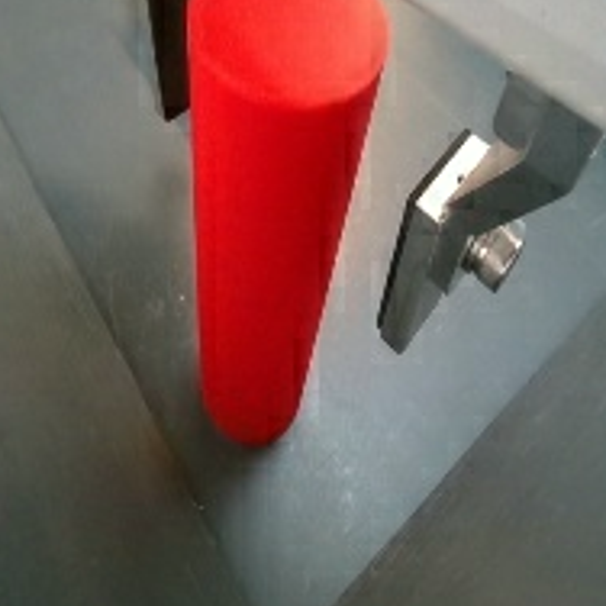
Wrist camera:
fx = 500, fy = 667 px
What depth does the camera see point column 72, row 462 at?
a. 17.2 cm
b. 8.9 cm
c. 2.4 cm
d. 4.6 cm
a
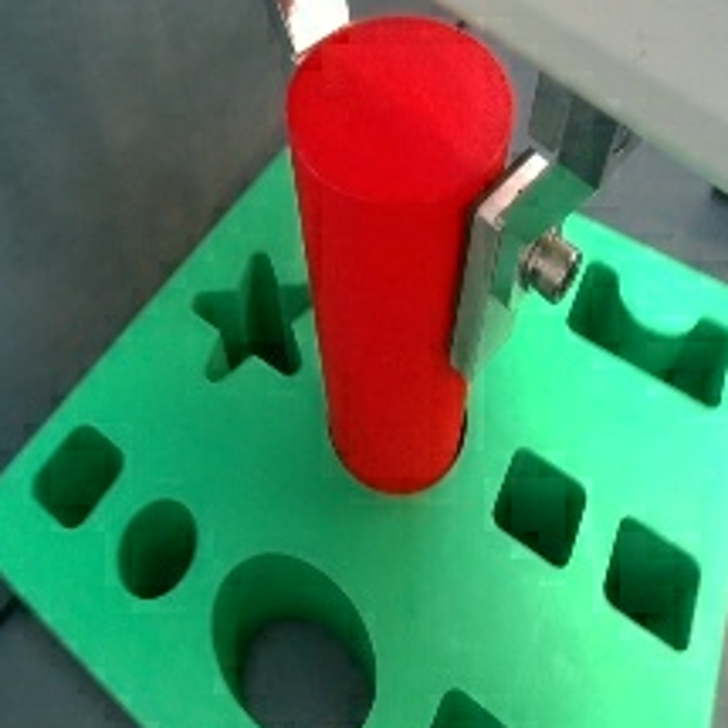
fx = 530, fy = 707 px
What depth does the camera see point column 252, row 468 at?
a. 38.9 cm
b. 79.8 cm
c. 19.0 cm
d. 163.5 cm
c
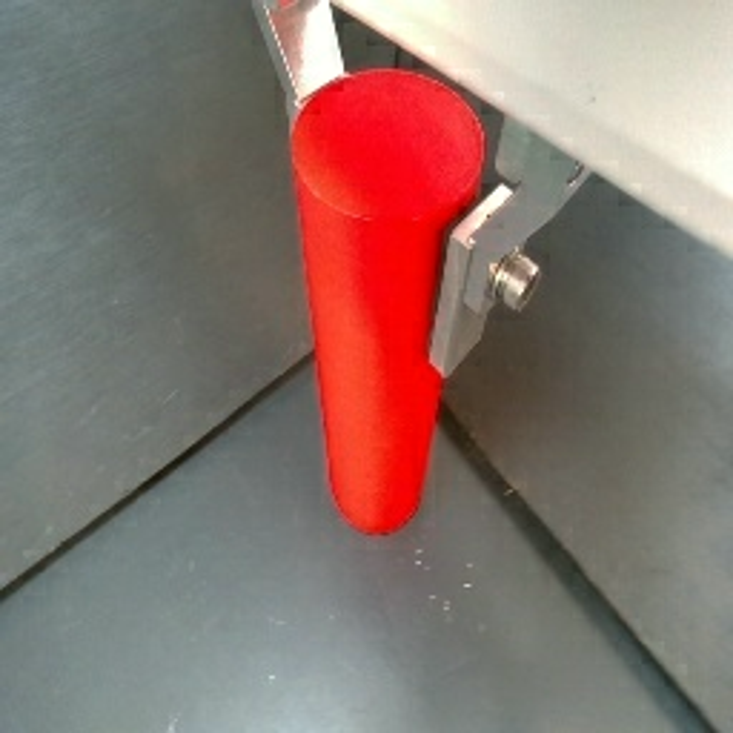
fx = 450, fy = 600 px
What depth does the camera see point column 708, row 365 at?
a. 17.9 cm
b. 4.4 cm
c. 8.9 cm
a
